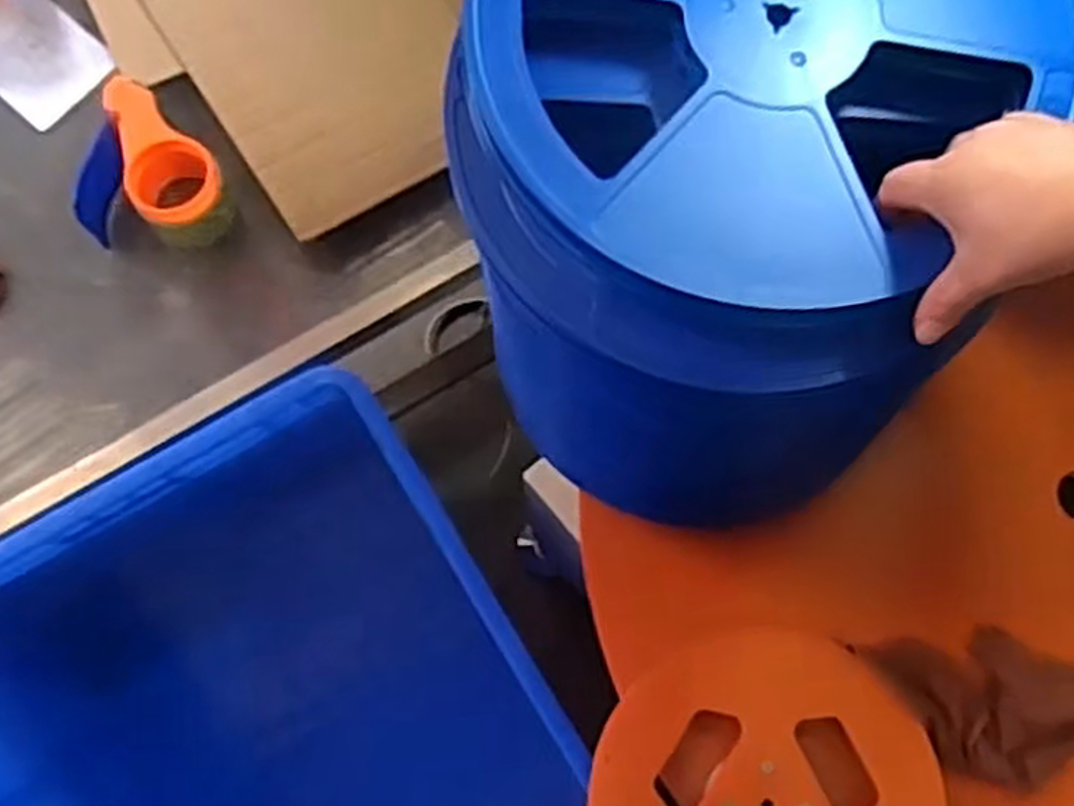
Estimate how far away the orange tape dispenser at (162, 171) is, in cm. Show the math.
Endpoints: (111, 77), (110, 246)
Actual size ≈ 15.8 cm
Size in pixels = √((111 - 110)² + (246 - 77)²) = 169 px
Focal length ≈ 1020 px
Depth = focal length · actual size / size in pixels = 1020 · 15.8 / 169 = 95.4 cm
